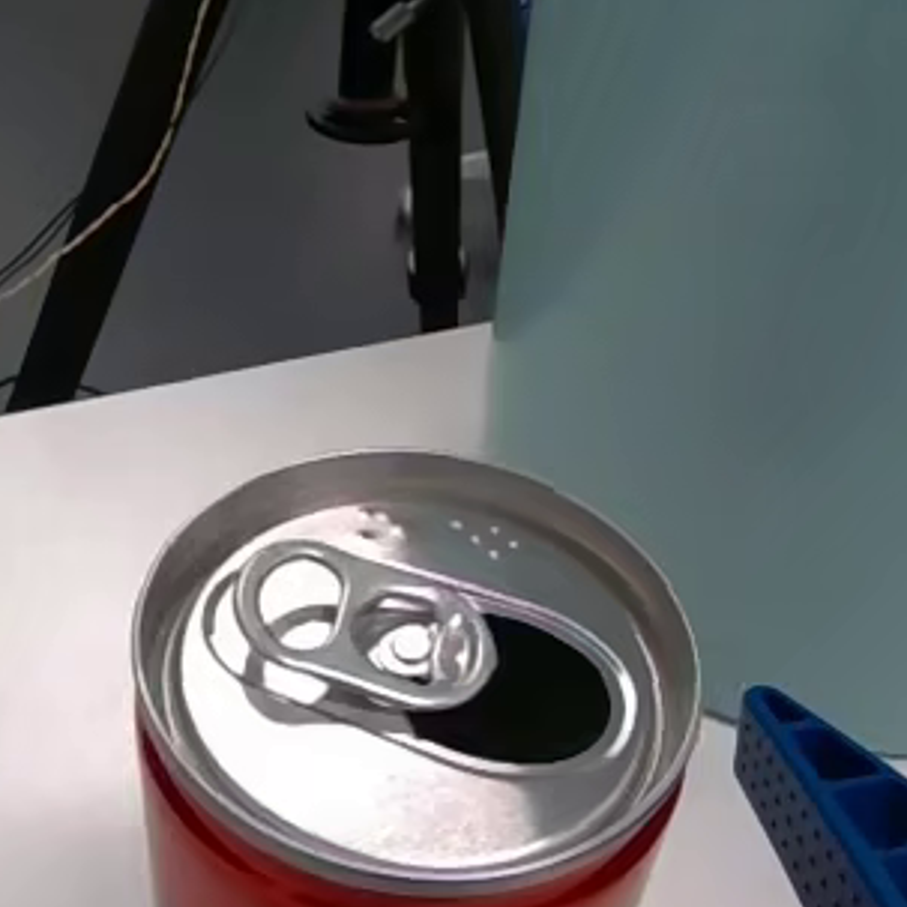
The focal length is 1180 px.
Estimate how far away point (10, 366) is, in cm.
175.3
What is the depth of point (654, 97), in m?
0.178
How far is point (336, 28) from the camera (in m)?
3.141
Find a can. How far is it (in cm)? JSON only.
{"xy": [402, 797], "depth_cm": 9.5}
